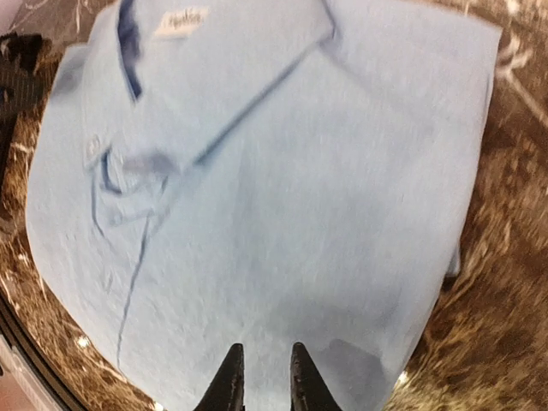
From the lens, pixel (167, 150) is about fourteen centimetres away.
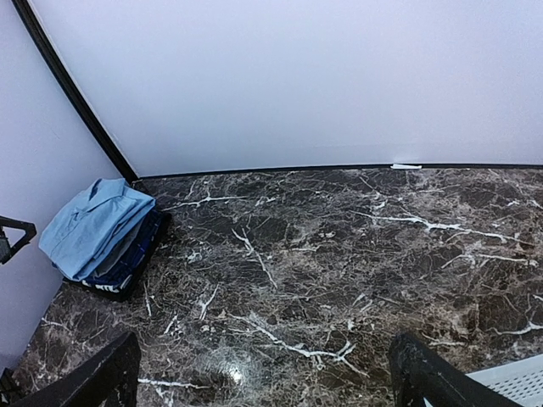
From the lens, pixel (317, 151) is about sixty-two centimetres away.
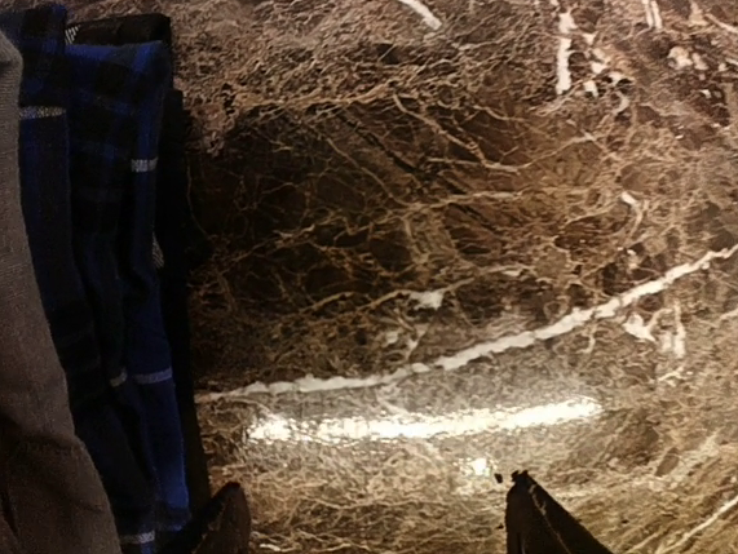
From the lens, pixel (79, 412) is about nine centimetres away.
